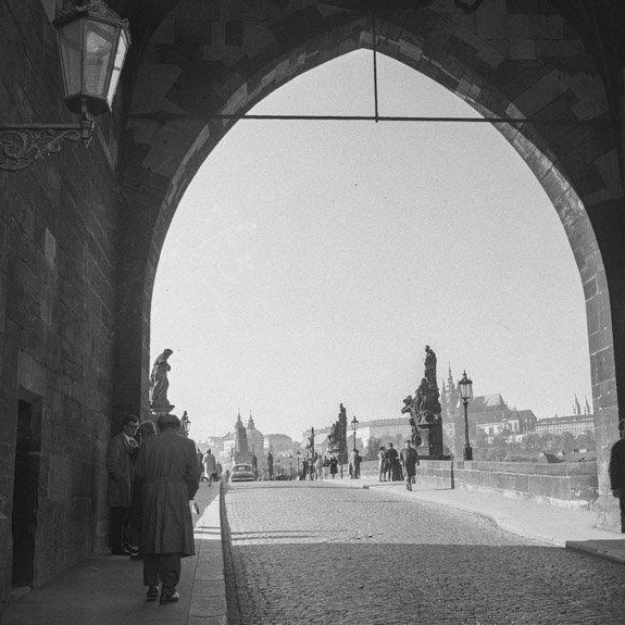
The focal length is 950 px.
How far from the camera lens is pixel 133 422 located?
31.6ft

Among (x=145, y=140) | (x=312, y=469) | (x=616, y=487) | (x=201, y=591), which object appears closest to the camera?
(x=201, y=591)

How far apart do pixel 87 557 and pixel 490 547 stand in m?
4.04

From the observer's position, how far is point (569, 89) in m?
12.0

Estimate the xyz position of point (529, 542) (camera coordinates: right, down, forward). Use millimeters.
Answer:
(2354, 2490, 10283)

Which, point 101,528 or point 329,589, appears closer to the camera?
point 329,589

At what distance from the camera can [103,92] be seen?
5.14 meters

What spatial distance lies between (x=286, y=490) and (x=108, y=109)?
20760mm

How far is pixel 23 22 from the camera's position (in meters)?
6.12

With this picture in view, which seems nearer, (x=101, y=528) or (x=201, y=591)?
(x=201, y=591)

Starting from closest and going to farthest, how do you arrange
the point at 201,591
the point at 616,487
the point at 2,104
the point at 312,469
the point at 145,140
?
the point at 2,104
the point at 201,591
the point at 616,487
the point at 145,140
the point at 312,469

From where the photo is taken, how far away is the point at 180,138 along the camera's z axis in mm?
11551

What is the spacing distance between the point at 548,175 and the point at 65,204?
23.0 ft

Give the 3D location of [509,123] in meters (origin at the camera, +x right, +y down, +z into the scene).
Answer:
(2.59, -2.49, 12.28)

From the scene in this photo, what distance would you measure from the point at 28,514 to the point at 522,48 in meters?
8.61

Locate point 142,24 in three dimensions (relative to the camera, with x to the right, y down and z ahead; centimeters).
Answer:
(-202, -343, 1118)

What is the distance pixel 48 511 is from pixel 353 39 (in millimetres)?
7855

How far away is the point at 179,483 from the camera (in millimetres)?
6539

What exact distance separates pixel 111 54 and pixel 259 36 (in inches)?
276

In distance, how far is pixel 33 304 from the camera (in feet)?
21.6

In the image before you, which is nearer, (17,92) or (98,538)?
(17,92)

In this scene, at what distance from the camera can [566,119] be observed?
11962mm

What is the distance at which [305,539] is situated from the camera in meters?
10.9
